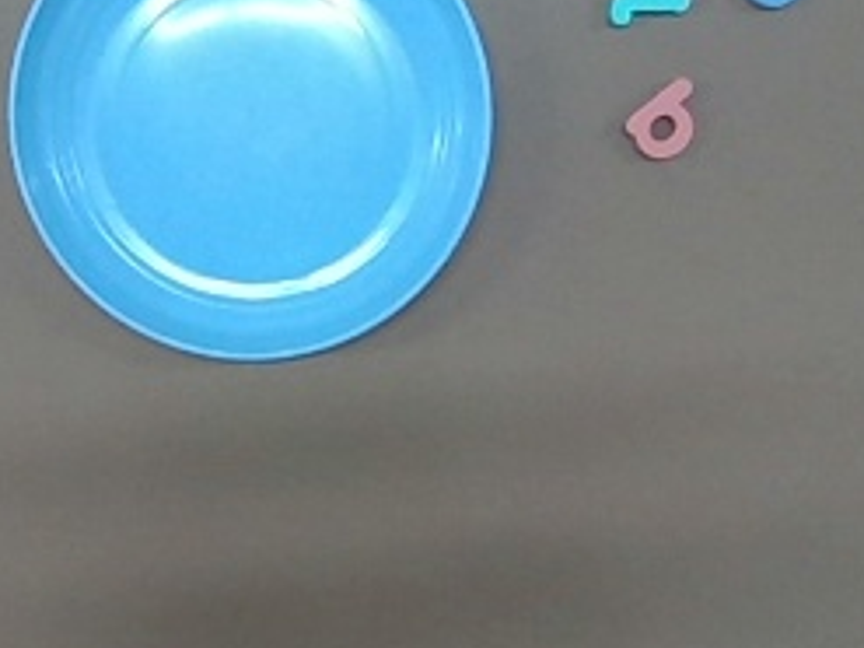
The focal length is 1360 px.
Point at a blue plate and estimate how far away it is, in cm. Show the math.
Location: (250, 110)
Opposite edges: (8, 117), (494, 117)
Apparent span = 494 - 8 = 486 px
True span ≈ 19.9 cm
Distance from the camera = focal length · true span / apparent span = 1360 · 19.9 / 486 = 55.7 cm
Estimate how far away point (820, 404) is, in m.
0.596
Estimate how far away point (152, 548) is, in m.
0.615
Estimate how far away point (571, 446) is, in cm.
60.2
